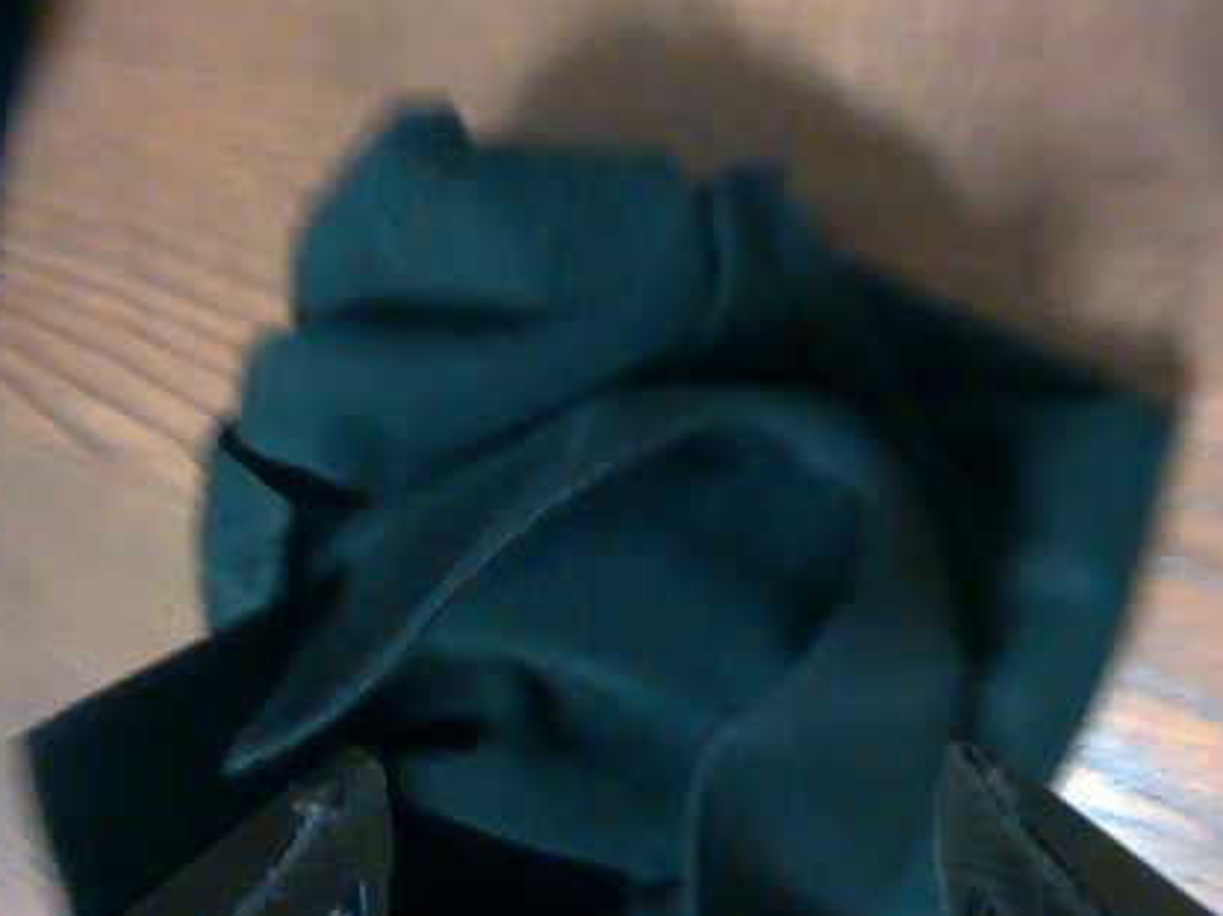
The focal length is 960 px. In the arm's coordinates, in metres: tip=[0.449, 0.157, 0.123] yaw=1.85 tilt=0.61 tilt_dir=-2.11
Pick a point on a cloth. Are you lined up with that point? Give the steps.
Cloth: at (676, 519)
Going straight down, the gripper lands at: (851, 674)
Gap right in the picture ≈ -0.040 m
Gap up in the picture ≈ 0.025 m
Picture right, in the arm's axes = (cos(yaw), sin(yaw)) = (cos(1.85), sin(1.85)) = (-0.276, 0.961)
Picture up, in the arm's axes = (-sin(yaw), cos(yaw)) = (-0.961, -0.276)
Move = gap right · picture right + gap up · picture up = -0.040 · (-0.276, 0.961) + 0.025 · (-0.961, -0.276) = (-0.013, -0.045) m
Goal = tip + move = (0.449, 0.157) + (-0.013, -0.045) = (0.436, 0.112) m
Distance to move = √((-0.013)² + (-0.045)²) = 0.047 m
Lined up (within 0.02 m)? 0.047 ≥ 0.02, so no
